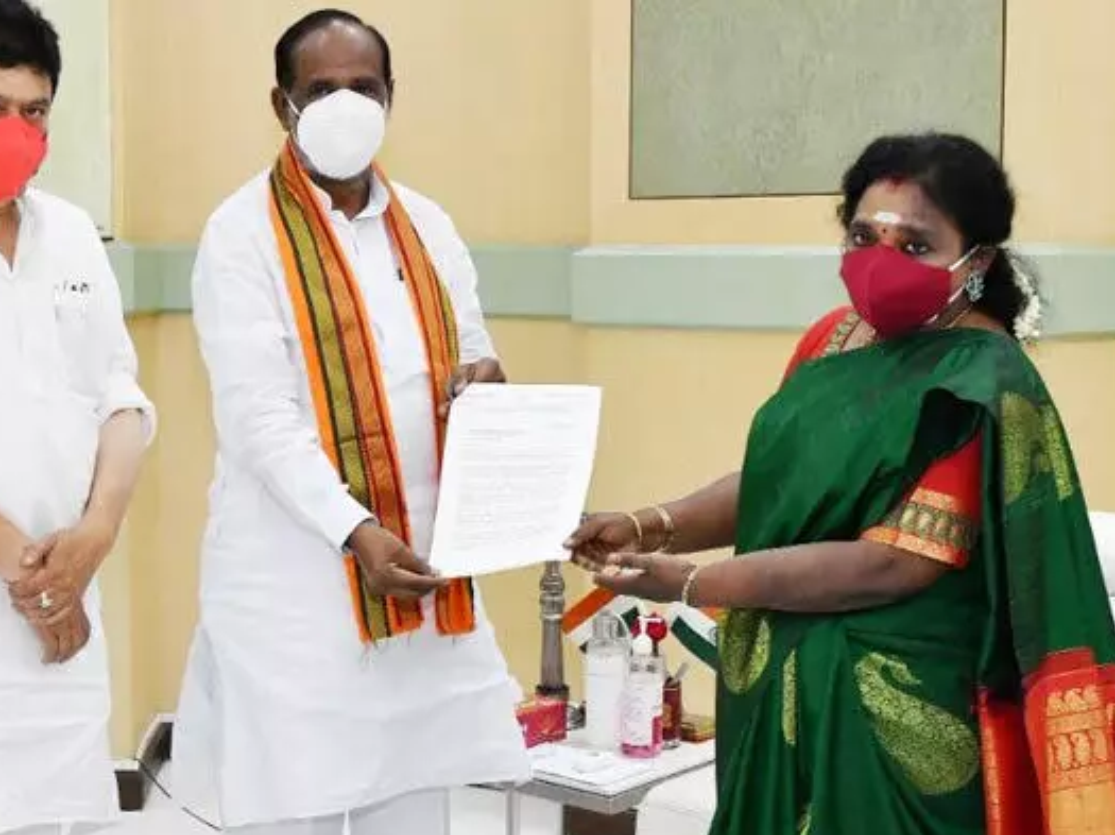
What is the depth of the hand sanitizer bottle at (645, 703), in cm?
356.4
